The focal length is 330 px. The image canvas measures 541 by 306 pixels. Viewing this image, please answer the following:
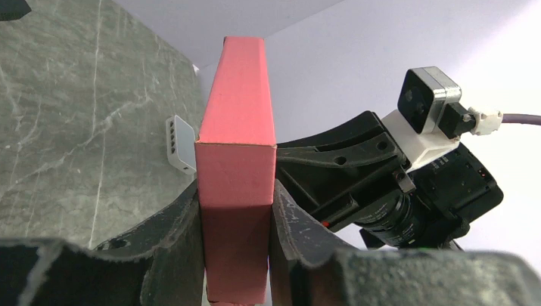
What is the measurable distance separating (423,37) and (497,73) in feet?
0.579

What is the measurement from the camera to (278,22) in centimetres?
84.4

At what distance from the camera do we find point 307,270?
0.145ft

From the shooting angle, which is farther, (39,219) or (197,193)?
(39,219)

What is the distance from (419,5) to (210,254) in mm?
865

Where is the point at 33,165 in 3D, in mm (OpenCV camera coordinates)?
(-252, 14, 332)

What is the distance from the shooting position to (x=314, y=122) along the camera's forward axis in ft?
2.708

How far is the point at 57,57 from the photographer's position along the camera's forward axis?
0.416 m

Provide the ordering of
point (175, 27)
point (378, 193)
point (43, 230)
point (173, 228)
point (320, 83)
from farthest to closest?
point (320, 83) > point (175, 27) > point (43, 230) > point (378, 193) > point (173, 228)

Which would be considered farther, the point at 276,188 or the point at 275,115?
the point at 275,115

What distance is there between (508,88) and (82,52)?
0.839 meters

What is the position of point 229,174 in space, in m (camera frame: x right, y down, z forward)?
(-0.013, 0.007, 0.105)

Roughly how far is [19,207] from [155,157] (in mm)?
258

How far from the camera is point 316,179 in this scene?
26.2cm

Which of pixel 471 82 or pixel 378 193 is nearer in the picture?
pixel 378 193

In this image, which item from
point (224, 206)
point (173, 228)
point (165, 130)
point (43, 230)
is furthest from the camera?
point (165, 130)

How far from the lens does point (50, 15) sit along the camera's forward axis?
0.429 m

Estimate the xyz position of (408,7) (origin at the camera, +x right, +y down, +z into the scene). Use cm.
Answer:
(33.4, -35.4, 79.9)

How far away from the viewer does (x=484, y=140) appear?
73.5 cm

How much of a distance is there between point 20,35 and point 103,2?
0.233m

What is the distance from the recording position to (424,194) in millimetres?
312

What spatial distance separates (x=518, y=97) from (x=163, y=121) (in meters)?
0.750

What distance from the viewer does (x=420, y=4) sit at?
79.2 centimetres
